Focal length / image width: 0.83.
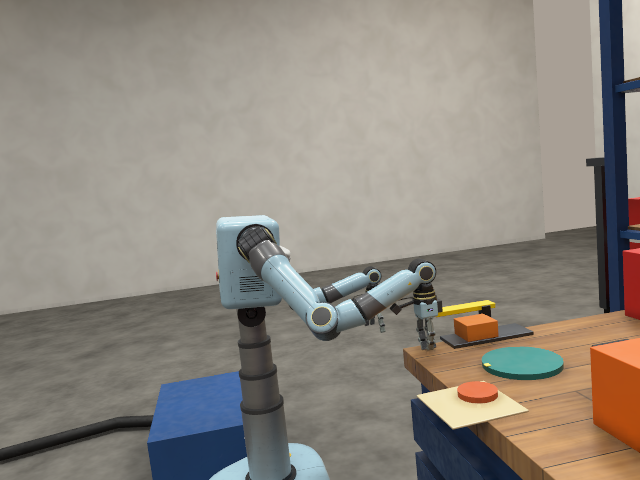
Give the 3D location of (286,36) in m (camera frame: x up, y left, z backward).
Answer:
(2.761, 0.454, -7.253)

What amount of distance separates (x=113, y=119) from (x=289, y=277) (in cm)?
616.3

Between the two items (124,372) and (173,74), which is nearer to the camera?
(124,372)

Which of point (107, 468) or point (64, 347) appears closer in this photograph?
point (107, 468)

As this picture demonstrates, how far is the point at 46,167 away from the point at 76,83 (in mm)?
1136

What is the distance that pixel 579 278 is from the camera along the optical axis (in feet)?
18.48

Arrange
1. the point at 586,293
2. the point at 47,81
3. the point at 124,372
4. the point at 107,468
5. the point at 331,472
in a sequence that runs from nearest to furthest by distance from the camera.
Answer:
the point at 331,472 < the point at 107,468 < the point at 124,372 < the point at 586,293 < the point at 47,81

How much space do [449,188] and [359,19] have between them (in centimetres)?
272.8

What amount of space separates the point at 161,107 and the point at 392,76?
322.0 cm

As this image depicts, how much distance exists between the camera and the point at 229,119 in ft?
23.68

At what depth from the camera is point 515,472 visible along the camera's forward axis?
103.2 cm

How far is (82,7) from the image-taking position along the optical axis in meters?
6.72

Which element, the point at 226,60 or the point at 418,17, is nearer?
the point at 226,60

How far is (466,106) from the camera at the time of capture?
7870mm

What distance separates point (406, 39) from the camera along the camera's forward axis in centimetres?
758.7

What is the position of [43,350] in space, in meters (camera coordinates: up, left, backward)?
(-1.044, 2.613, -5.052)

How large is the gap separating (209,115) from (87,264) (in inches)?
100.26

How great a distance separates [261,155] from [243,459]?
557.0cm

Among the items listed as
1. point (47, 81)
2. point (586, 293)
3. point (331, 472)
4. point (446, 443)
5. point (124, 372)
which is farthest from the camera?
point (47, 81)

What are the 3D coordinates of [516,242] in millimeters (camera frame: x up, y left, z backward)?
(-39, -3037, -8263)

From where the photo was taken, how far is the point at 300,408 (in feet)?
10.56

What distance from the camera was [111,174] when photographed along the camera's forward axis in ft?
22.94

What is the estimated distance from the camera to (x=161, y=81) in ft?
22.95
